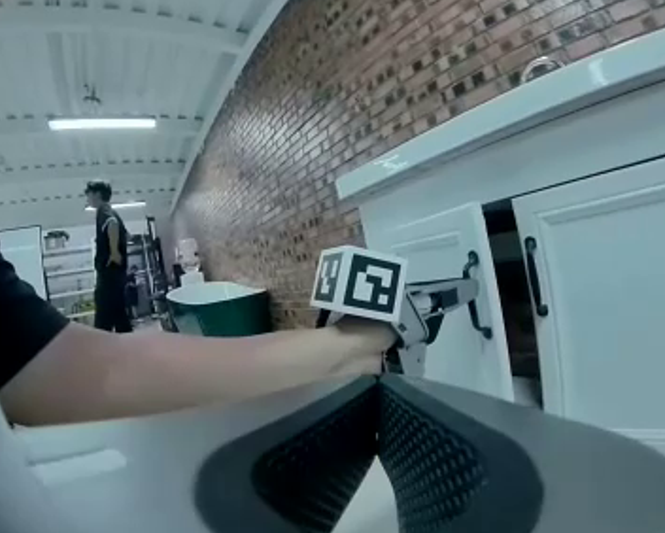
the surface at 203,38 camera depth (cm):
198.6
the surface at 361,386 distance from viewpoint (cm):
10.3
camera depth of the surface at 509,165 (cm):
36.6
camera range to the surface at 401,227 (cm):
55.8
